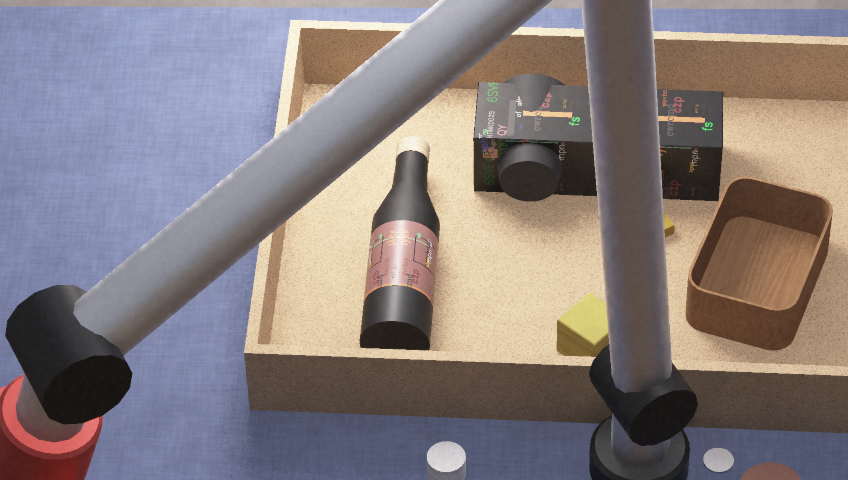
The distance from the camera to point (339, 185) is 8.7 feet.
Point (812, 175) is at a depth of 8.7 feet.
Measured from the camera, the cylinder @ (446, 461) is 7.9 feet away.
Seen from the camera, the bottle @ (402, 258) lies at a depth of 8.2 feet.
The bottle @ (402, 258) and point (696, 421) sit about 0.9 feet from each other.
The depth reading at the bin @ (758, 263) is 8.4 feet.
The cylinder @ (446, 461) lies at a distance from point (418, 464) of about 0.1 feet.
